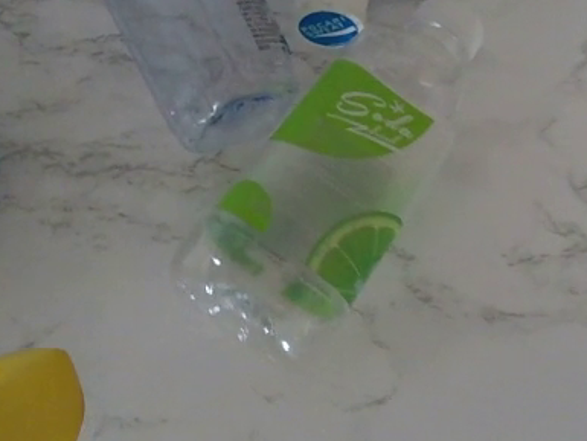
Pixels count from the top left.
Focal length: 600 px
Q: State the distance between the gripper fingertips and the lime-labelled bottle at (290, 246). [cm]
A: 9.6 centimetres
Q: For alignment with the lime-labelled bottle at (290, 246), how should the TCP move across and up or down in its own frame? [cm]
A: 2.9 centimetres left, 3.2 centimetres down
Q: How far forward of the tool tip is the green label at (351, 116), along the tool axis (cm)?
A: 12.4 centimetres
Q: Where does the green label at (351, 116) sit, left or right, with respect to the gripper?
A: Left
